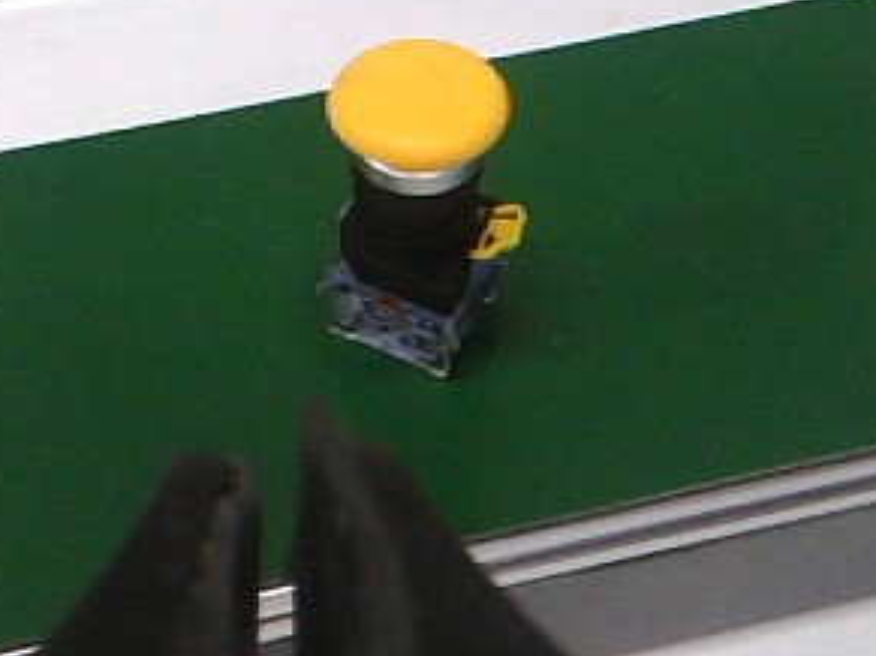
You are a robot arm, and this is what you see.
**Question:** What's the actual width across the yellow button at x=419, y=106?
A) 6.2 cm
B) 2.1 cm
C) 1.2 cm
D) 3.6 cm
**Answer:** D

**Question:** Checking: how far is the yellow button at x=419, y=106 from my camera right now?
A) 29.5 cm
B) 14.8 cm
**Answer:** A

